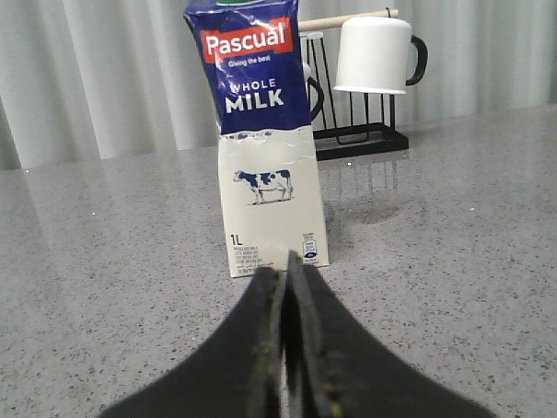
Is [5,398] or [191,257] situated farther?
[191,257]

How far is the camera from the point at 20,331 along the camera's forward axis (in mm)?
310

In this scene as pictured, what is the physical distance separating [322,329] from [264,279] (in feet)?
0.088

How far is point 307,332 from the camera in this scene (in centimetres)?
8.1

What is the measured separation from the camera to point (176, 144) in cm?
77.8

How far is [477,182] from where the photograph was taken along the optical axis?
46.9 centimetres

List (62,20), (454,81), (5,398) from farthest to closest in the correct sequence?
1. (454,81)
2. (62,20)
3. (5,398)

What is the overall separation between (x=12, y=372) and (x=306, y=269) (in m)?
0.240

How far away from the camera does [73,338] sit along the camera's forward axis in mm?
296

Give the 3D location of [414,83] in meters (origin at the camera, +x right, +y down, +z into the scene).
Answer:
(0.185, -0.170, 0.610)

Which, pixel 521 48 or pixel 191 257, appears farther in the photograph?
pixel 521 48

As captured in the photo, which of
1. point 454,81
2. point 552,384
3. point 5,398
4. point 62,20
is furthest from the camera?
point 454,81

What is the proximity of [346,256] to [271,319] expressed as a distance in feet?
0.890

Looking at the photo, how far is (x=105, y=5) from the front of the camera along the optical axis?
27.28 inches

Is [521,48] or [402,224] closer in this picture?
[402,224]

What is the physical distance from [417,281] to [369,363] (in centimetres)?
25.3

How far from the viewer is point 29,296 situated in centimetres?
35.3

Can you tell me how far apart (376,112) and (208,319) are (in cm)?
55.3

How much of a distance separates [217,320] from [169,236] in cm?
16.0

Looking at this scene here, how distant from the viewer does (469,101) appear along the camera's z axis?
0.768m

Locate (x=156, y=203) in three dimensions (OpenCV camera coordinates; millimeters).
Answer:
(-139, -6, 521)

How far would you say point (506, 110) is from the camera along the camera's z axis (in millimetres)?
781

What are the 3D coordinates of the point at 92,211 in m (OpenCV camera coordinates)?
(-0.212, 0.002, 0.524)
